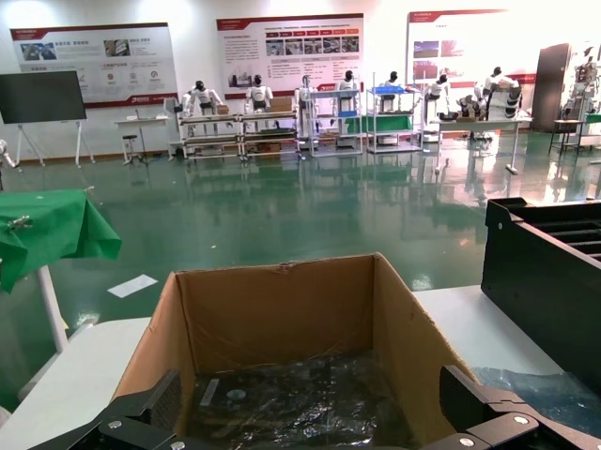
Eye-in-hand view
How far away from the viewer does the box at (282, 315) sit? 0.44 metres.
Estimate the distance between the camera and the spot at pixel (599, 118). 4.90 metres.
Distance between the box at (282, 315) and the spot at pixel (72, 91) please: 6.07 metres.
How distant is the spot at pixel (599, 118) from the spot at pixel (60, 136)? 8.10 metres.
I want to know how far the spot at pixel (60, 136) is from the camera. 6.07 metres.
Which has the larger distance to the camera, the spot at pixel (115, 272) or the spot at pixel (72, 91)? The spot at pixel (72, 91).
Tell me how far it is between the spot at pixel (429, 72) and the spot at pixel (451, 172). 2.59 metres.
